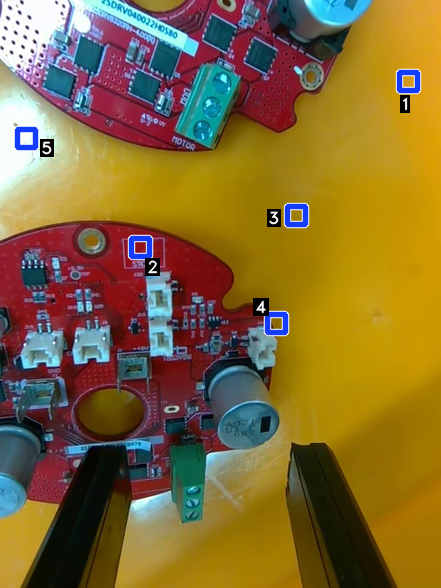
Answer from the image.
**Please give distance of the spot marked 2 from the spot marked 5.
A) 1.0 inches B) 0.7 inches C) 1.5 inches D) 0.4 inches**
C

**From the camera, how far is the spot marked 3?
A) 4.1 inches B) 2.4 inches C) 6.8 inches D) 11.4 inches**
A

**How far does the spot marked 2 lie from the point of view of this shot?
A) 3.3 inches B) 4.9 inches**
A

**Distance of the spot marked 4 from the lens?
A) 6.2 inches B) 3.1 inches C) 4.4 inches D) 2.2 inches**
C

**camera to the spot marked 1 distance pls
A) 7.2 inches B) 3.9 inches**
B

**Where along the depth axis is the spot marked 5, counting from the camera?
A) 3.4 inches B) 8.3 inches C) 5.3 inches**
A

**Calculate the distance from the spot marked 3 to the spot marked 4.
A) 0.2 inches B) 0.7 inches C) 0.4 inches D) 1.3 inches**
D

